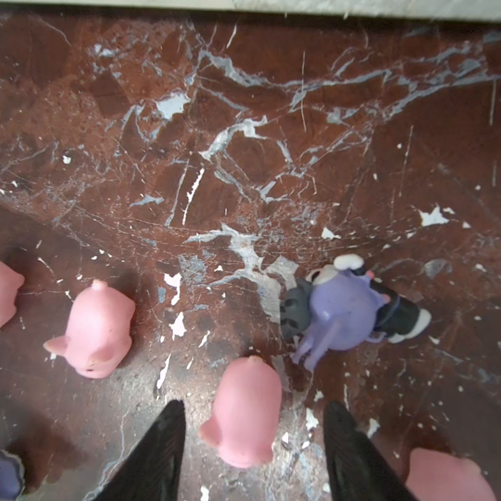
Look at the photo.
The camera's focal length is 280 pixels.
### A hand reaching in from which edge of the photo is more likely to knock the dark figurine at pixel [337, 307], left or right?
right

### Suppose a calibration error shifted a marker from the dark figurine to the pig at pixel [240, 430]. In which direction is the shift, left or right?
left

